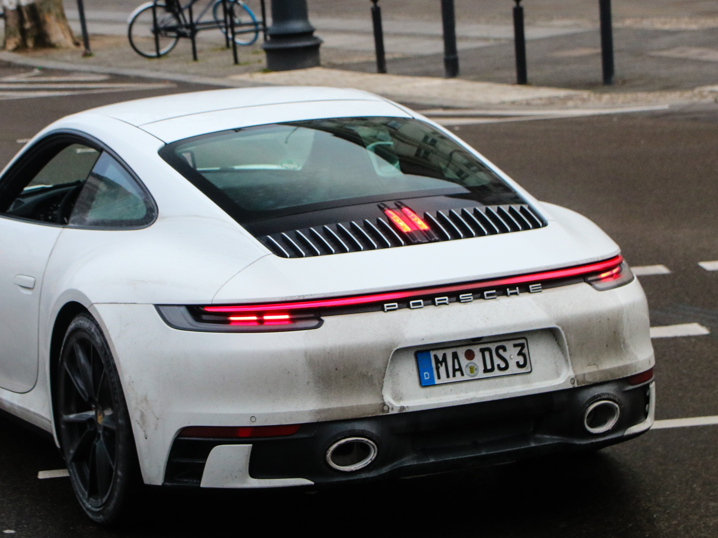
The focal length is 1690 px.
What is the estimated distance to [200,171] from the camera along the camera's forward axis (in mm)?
5384

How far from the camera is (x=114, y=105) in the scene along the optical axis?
19.9ft

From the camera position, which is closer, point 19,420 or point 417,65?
point 19,420

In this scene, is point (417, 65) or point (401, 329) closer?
point (401, 329)

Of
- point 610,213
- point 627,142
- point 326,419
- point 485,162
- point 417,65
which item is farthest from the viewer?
point 417,65

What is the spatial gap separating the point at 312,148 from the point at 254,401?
1.14m

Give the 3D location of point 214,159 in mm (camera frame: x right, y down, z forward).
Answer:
(-467, -354, 5468)

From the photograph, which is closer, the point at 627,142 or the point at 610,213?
the point at 610,213

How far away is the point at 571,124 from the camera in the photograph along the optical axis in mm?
14645

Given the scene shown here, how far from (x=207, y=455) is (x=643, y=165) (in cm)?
786

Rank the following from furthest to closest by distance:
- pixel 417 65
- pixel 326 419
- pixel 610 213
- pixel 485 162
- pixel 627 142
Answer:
pixel 417 65 → pixel 627 142 → pixel 610 213 → pixel 485 162 → pixel 326 419

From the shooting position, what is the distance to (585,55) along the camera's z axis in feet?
63.4

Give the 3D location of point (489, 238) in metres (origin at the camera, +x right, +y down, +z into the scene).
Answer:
(0.39, -0.09, 5.05)

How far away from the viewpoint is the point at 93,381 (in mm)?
5186

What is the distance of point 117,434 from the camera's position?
5023 mm

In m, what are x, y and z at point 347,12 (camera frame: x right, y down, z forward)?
(-0.17, -4.09, 26.93)

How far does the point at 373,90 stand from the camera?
17.6 metres

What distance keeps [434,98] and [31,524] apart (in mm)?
11951

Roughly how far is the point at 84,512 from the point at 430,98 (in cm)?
1198

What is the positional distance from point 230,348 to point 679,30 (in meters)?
16.9

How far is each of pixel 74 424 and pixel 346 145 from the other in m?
1.27

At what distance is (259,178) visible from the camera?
536 cm

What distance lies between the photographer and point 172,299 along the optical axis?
4849 mm
